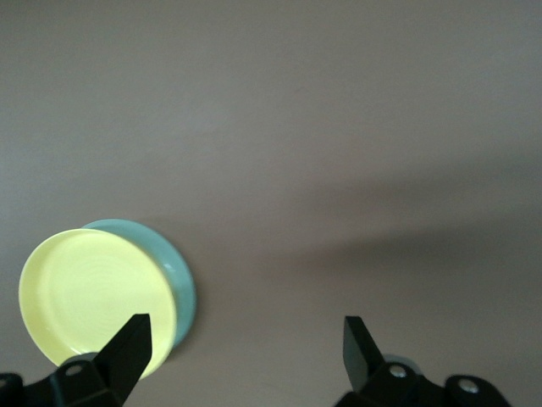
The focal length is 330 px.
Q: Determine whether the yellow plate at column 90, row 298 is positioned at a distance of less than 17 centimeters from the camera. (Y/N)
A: N.
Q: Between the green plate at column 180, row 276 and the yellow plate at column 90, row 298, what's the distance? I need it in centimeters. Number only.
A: 10
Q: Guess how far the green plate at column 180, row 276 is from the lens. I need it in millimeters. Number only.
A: 367
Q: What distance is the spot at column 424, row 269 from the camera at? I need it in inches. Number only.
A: 13
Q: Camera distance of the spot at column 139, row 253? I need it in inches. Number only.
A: 14
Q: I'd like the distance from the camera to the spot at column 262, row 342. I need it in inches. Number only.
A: 15
